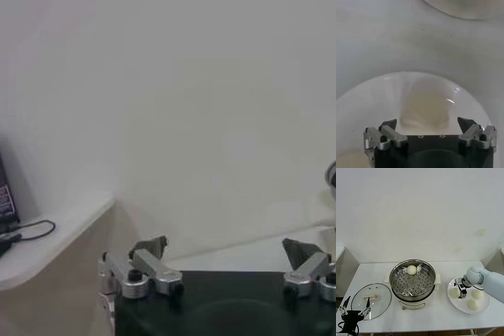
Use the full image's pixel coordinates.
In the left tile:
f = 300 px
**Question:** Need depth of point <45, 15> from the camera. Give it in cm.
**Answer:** 75.6 cm

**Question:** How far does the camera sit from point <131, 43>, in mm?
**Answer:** 721 mm

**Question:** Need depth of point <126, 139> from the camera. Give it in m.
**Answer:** 0.772 m

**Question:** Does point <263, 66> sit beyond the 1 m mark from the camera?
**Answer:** nope

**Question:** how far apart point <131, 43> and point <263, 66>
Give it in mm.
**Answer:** 310 mm

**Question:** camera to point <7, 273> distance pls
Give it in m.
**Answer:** 0.489 m

